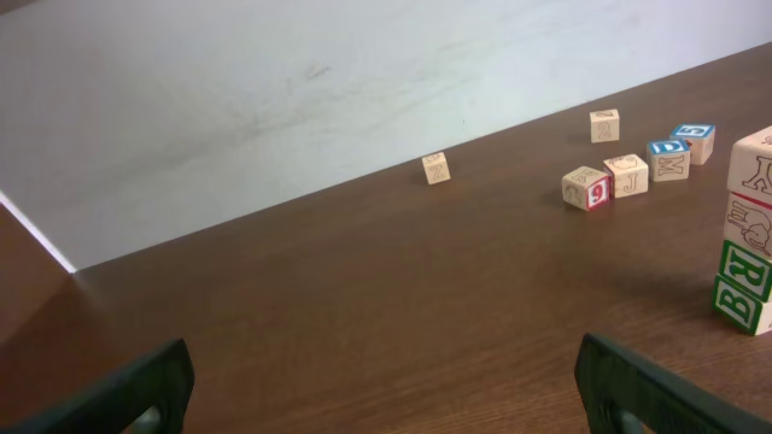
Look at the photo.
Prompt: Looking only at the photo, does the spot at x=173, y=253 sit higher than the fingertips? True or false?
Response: true

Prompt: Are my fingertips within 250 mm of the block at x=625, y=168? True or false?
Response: false

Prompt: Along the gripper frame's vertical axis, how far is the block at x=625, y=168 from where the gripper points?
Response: 48 mm down

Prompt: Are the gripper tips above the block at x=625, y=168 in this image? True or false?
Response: false

